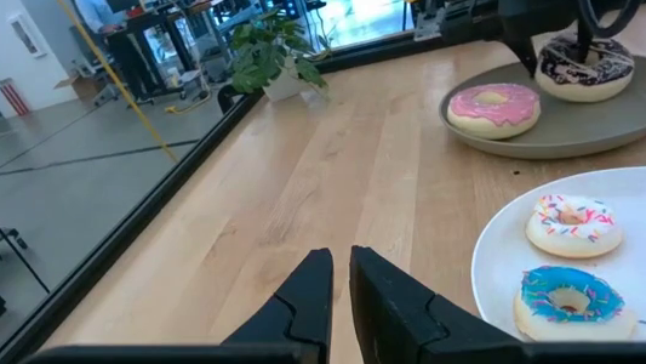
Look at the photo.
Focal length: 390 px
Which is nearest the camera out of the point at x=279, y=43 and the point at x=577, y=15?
the point at x=577, y=15
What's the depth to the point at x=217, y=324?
30 cm
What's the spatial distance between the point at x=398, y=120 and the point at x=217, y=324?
33 cm
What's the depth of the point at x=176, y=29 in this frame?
354 cm
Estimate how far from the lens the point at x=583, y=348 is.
4 cm
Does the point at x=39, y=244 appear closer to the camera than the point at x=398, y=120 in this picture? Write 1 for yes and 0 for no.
0
